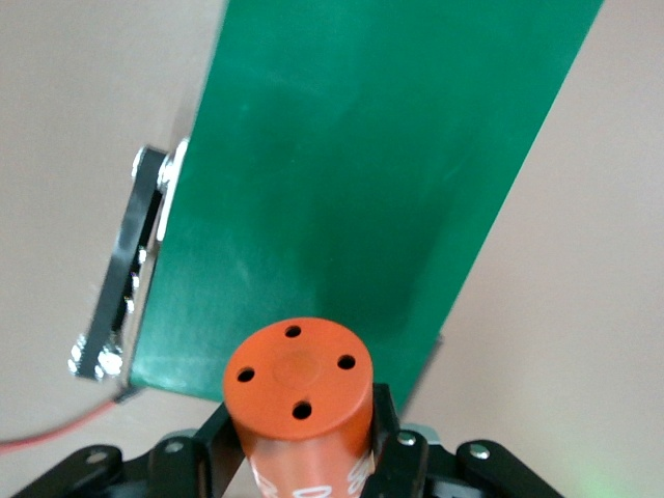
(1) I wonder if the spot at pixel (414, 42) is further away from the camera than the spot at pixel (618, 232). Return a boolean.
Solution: False
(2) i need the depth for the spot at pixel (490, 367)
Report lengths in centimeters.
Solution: 32.0
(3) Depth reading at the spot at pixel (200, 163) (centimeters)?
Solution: 17.7
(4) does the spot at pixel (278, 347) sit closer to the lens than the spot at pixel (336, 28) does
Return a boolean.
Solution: True
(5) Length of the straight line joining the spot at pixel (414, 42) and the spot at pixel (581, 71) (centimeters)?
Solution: 14.8
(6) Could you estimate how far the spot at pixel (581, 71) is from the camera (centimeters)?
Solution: 25.1
